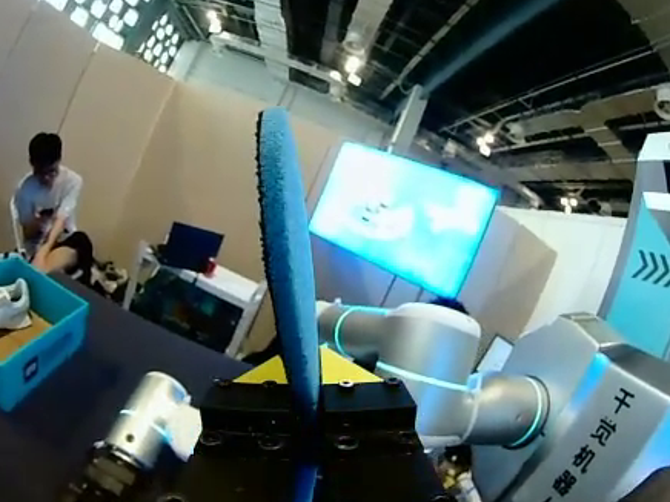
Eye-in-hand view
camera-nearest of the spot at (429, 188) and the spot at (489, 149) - the spot at (429, 188)
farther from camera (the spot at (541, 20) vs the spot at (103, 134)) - the spot at (541, 20)
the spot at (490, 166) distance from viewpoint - 7.18 metres
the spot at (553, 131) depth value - 4.91 metres
